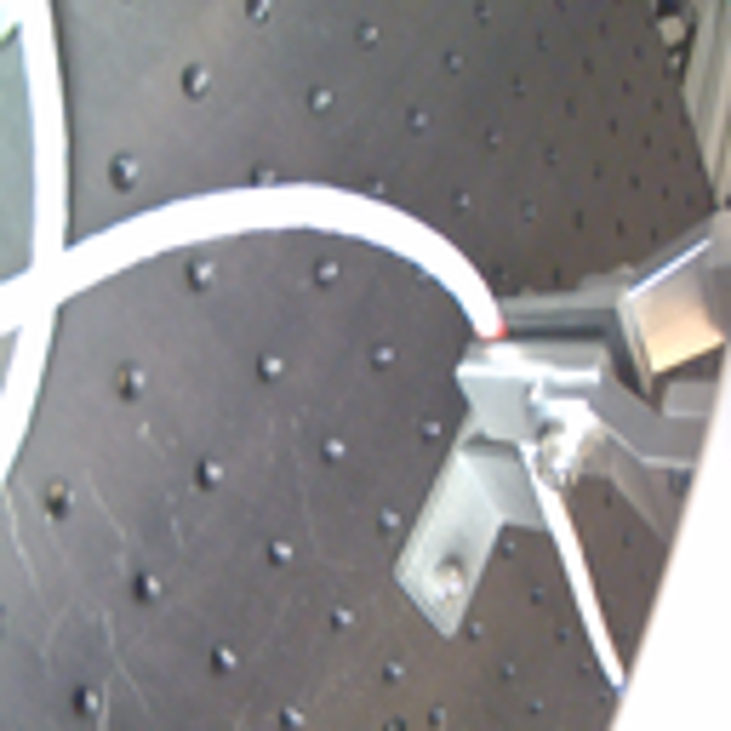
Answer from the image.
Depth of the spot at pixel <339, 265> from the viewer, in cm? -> 16.4 centimeters
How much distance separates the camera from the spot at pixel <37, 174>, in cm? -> 11.4 centimeters
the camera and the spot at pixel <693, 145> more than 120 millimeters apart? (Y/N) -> Y
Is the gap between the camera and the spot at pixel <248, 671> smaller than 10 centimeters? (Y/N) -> N
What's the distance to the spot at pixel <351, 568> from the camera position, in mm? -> 165 millimeters
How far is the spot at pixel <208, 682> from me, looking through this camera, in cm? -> 14.0 centimeters
